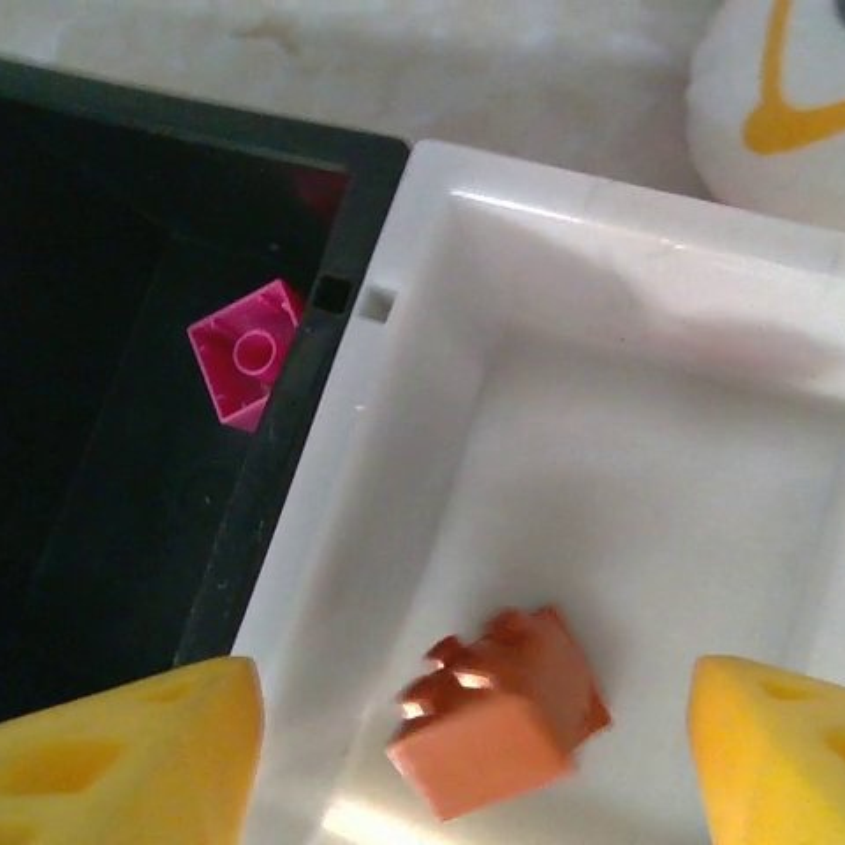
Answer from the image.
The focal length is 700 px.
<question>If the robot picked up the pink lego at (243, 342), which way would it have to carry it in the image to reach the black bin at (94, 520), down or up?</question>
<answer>Down.</answer>
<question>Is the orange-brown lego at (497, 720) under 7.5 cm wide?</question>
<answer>Yes.</answer>
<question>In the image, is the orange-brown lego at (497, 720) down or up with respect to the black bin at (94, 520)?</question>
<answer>Down.</answer>
